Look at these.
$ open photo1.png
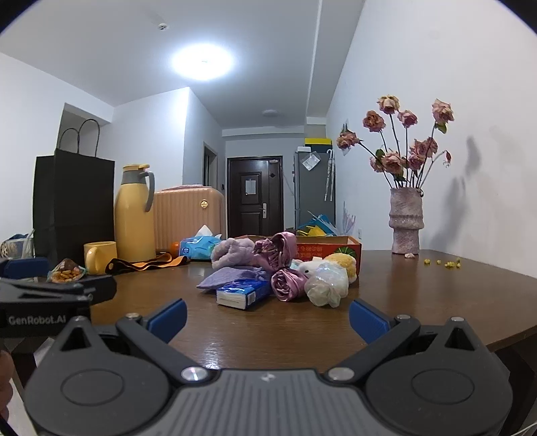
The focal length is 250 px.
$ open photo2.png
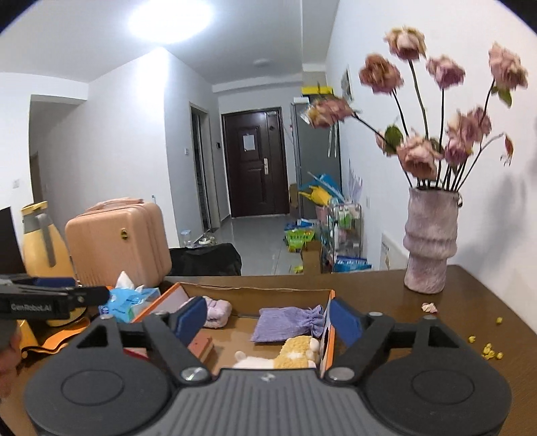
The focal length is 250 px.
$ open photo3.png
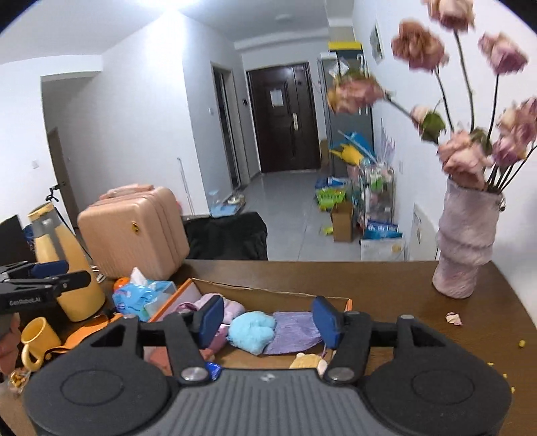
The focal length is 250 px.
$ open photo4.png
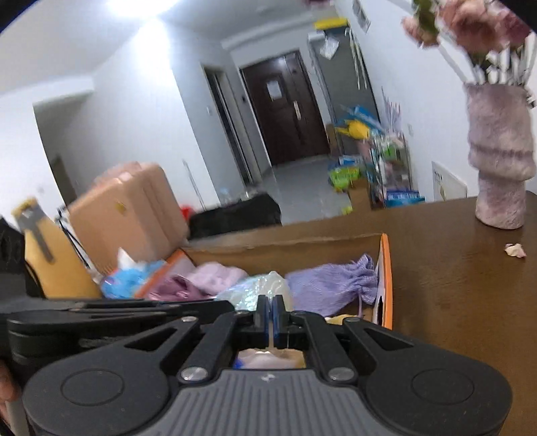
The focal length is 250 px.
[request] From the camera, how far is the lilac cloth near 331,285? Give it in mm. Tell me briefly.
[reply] Its depth is about 275 millimeters.
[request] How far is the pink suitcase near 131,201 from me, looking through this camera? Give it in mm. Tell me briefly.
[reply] 453 millimeters from the camera.
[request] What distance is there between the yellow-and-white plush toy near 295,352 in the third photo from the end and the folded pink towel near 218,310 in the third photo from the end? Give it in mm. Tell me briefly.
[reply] ~199 millimeters
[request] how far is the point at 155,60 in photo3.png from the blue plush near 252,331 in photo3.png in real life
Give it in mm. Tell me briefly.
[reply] Straight line: 3121 millimeters.
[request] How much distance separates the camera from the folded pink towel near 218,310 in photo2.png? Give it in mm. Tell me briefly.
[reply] That's 462 millimeters.
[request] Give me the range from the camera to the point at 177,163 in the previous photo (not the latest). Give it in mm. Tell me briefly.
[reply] I'd say 2713 millimeters.
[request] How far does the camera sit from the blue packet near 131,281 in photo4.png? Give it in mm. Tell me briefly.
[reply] Its depth is about 405 millimeters.
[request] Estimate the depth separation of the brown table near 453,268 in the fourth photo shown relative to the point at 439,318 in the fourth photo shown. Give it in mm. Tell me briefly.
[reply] My estimate is 52 millimeters.
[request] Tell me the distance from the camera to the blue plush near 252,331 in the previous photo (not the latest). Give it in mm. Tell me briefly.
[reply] About 406 millimeters from the camera.
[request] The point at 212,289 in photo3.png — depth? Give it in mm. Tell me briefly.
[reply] Depth: 500 millimeters.
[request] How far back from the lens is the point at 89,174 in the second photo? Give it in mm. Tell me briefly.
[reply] 2668 millimeters or so.
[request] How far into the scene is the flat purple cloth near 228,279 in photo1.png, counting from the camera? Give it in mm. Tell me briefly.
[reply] Roughly 414 millimeters from the viewpoint.
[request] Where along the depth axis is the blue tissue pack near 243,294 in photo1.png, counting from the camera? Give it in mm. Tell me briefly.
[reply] Roughly 340 millimeters from the viewpoint.
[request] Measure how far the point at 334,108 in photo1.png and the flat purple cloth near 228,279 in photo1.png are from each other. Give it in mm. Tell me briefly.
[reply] It comes to 3237 millimeters.
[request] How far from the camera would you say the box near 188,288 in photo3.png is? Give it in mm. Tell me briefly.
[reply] 495 millimeters from the camera.
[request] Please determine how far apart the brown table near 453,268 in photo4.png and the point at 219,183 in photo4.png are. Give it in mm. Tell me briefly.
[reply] My estimate is 2873 millimeters.
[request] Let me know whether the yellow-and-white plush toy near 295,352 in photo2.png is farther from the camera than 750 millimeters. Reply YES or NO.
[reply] NO
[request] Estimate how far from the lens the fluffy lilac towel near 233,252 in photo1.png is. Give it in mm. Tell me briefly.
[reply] Roughly 438 millimeters.
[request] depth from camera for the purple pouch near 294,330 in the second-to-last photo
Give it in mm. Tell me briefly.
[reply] I'd estimate 392 millimeters.
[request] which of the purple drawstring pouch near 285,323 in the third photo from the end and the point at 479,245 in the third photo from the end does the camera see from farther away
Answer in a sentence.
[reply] The point at 479,245 in the third photo from the end sits farther back.
